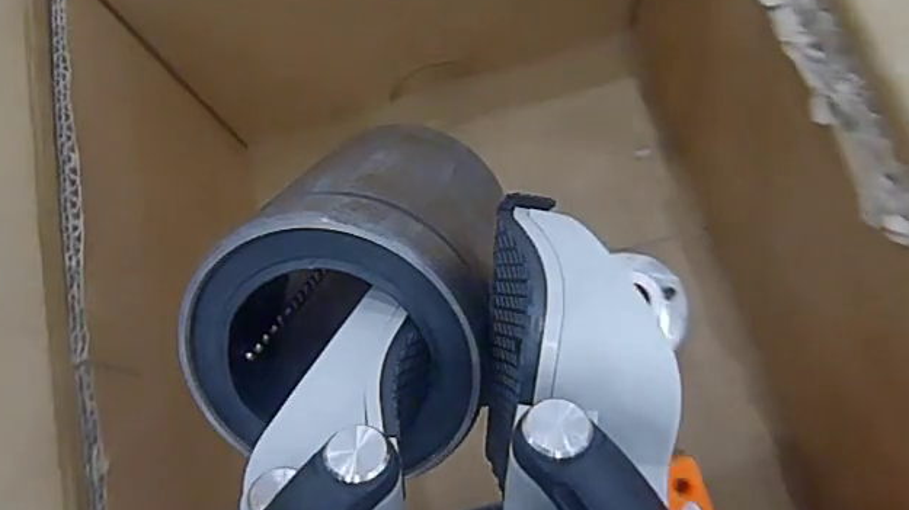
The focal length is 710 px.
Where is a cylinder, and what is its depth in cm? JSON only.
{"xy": [394, 208], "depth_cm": 12.1}
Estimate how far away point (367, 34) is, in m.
0.34
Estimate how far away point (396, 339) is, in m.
0.11
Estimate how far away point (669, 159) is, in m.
0.35
